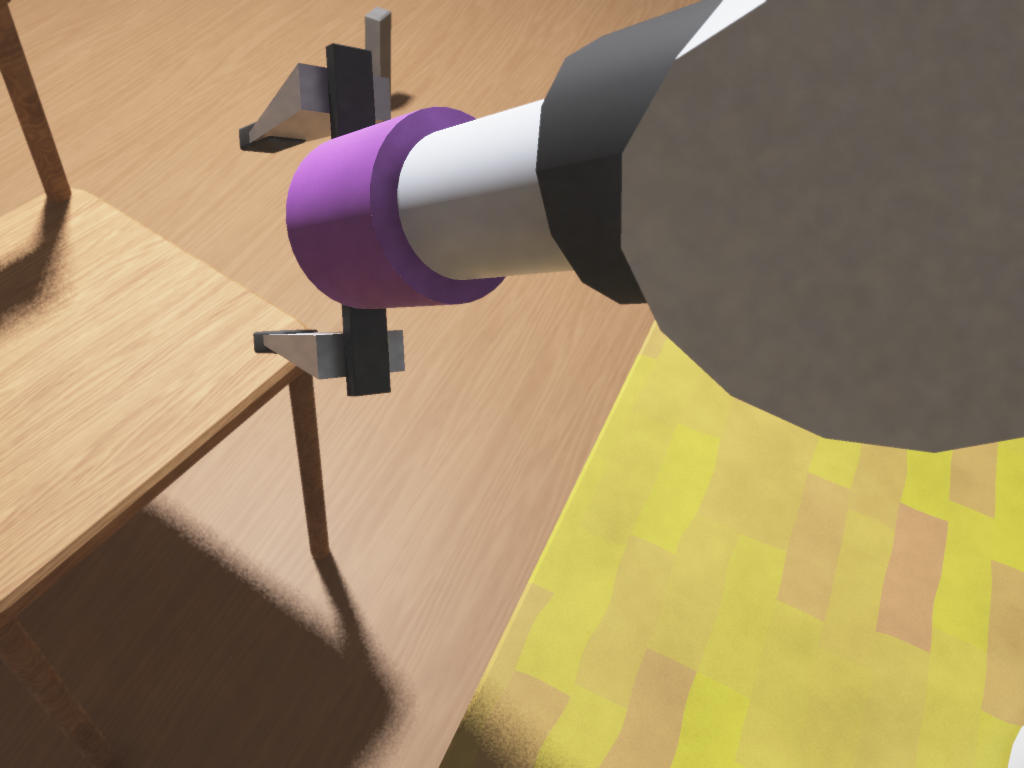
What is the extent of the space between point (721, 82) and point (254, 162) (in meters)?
1.883

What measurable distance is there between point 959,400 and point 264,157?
1904 mm

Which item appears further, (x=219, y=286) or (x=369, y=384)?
(x=219, y=286)

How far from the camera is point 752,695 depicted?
0.368m

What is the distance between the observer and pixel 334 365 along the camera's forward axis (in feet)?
0.995

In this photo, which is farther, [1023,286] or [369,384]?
[369,384]

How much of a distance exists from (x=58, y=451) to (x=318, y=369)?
639 millimetres

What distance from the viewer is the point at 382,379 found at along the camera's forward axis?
310 millimetres

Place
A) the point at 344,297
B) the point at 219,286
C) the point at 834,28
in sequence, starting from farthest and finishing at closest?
the point at 219,286, the point at 344,297, the point at 834,28

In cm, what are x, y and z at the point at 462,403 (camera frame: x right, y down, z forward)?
(-8.6, 3.4, 150.1)

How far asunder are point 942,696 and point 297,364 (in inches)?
12.15

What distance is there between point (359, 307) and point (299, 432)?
780 millimetres

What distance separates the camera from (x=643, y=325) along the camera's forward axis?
167.6cm

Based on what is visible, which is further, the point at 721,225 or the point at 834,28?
the point at 721,225

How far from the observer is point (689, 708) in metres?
0.361

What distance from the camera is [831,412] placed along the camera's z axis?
157 millimetres

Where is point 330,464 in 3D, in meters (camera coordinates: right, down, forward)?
(-0.292, 0.129, 1.390)

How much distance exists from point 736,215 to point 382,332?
0.619 ft

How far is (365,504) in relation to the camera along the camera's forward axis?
53.16 inches

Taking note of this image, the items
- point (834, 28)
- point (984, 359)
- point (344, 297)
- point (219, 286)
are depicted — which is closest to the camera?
point (834, 28)

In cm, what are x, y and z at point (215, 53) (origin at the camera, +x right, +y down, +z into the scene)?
(-72.6, -80.9, 211.7)

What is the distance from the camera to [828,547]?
42.0 cm

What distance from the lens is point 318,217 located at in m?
0.267
